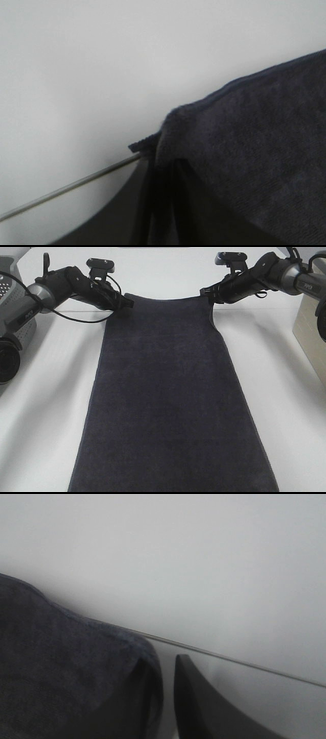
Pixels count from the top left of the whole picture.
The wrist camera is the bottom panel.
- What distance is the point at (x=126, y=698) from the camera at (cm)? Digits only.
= 8.4
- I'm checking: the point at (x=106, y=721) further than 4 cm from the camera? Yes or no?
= yes
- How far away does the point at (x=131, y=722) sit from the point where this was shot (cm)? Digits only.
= 7.2
